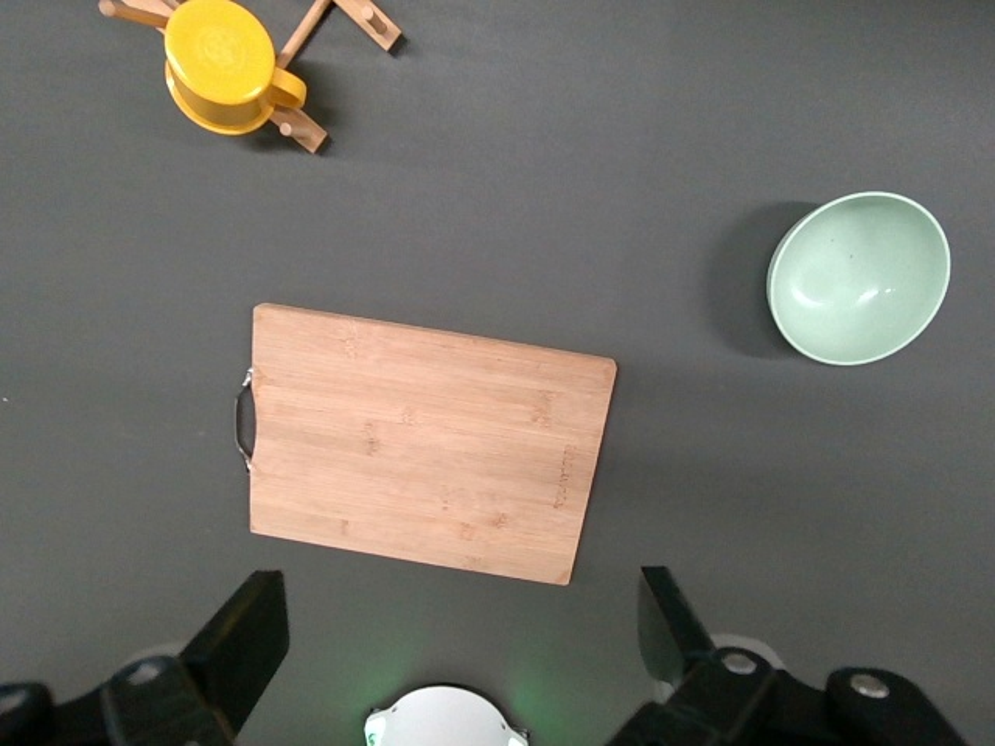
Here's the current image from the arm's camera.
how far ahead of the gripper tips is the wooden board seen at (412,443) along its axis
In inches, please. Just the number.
16.0
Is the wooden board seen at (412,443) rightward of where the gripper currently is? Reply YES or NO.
NO
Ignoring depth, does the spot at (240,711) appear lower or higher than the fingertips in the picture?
lower
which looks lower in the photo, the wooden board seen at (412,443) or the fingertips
the fingertips
